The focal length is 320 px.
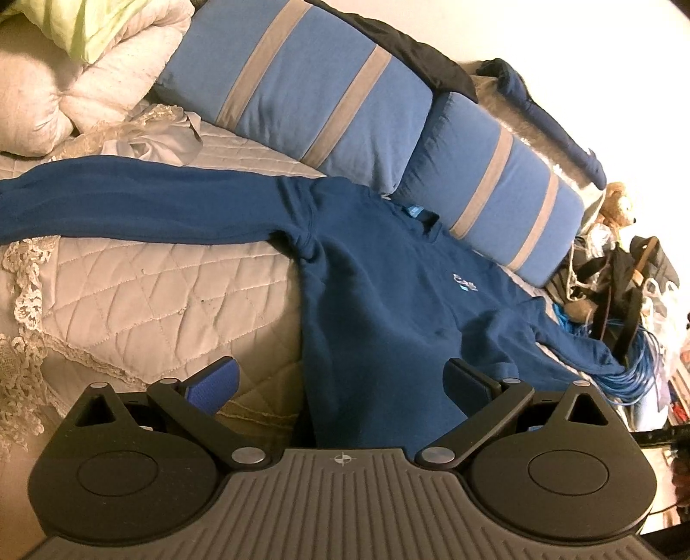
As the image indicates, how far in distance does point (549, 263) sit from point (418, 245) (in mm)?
511

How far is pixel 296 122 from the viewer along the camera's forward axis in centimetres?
55.9

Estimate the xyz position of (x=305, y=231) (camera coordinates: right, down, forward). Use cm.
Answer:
(-4.6, -7.0, 39.6)

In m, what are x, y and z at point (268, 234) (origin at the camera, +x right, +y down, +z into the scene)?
(-0.085, -0.060, 0.358)

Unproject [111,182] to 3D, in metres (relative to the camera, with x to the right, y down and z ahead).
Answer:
(-0.257, -0.116, 0.274)

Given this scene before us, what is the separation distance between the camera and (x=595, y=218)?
33.72 inches

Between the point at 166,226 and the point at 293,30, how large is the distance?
478 mm

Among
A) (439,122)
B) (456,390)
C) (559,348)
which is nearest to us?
(456,390)

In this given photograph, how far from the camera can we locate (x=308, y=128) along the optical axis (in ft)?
1.87

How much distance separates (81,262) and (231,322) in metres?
0.15

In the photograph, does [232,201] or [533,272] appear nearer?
[232,201]

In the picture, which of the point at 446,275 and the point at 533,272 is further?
the point at 533,272

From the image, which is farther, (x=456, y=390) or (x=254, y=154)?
(x=254, y=154)

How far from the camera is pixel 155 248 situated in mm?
270

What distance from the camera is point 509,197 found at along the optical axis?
2.302 ft

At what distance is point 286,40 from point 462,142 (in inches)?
17.40

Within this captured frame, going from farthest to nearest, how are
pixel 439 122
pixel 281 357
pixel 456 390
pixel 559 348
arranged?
1. pixel 439 122
2. pixel 559 348
3. pixel 281 357
4. pixel 456 390

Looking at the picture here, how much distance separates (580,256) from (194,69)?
1.11m

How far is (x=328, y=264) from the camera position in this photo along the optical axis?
0.38 m

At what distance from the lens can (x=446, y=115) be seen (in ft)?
2.04

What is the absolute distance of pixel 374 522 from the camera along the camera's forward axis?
4.3 centimetres

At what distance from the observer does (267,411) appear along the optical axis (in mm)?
233

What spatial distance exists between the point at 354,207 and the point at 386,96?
27.2 cm
